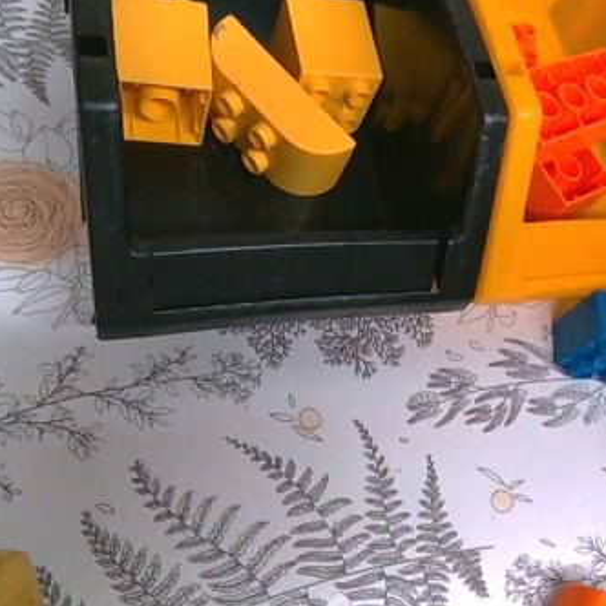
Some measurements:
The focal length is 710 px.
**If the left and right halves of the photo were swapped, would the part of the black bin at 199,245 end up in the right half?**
yes

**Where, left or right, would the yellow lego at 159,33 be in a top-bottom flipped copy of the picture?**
left

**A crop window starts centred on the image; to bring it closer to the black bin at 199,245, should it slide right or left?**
left

